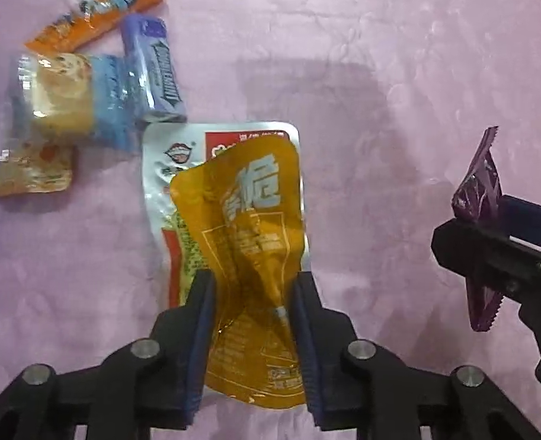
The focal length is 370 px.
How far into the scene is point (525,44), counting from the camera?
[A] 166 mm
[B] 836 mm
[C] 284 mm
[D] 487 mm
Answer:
[C]
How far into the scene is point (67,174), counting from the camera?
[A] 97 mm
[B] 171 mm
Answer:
[B]
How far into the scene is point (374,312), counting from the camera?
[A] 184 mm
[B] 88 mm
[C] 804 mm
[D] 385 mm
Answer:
[A]
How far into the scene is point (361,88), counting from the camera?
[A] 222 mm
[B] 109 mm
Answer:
[A]
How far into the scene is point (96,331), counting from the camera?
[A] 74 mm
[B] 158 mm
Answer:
[B]
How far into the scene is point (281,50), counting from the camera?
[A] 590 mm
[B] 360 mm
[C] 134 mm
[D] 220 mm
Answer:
[D]
